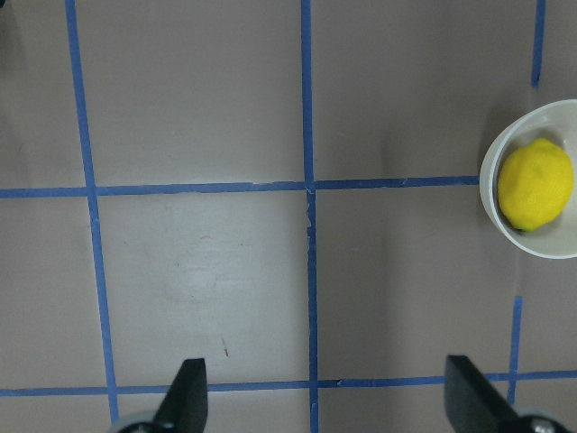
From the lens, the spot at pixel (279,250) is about 18.5 inches away.
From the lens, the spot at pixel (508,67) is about 17.3 inches away.
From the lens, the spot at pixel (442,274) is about 18.9 inches away.
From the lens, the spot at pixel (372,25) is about 17.0 inches away.
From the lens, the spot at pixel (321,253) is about 18.6 inches away.
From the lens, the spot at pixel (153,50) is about 17.0 inches away.
